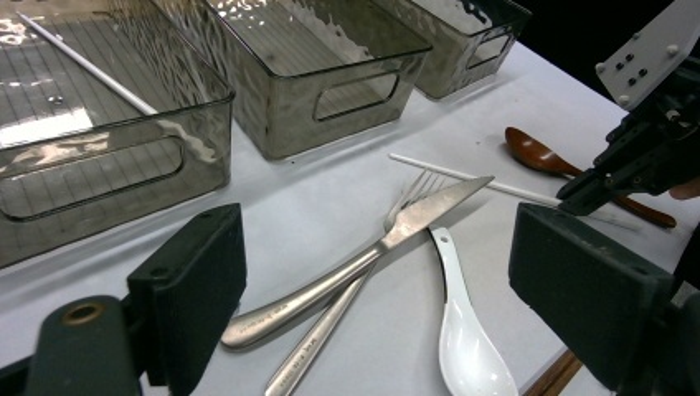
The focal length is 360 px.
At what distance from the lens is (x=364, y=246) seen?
0.824ft

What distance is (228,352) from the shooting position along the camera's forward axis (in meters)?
0.188

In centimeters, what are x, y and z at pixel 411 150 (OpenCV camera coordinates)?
(5.7, -4.4, 32.9)

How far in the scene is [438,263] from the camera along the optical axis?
0.845 feet

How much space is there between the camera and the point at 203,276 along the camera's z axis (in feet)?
0.240

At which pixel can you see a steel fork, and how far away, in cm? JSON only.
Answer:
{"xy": [331, 330], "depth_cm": 20.7}

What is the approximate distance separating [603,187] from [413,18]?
23.4 centimetres

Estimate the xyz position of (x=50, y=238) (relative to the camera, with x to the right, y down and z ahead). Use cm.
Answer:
(-15.9, 2.1, 18.8)

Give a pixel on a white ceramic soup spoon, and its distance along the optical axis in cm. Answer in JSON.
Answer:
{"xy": [466, 339], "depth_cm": 21.3}

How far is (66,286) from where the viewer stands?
0.620 ft

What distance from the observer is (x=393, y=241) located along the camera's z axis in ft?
0.800

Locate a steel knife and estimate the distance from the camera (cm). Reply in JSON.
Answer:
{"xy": [364, 254], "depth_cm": 23.5}

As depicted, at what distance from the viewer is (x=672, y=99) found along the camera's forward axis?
0.233 metres

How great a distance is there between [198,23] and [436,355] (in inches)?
11.71

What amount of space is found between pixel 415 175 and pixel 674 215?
0.281 metres

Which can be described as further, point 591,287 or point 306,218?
point 306,218

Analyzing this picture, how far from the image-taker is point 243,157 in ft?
0.904

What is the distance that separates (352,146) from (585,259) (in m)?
0.252

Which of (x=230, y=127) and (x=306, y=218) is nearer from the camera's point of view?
(x=230, y=127)

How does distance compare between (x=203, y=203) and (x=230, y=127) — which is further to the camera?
(x=203, y=203)
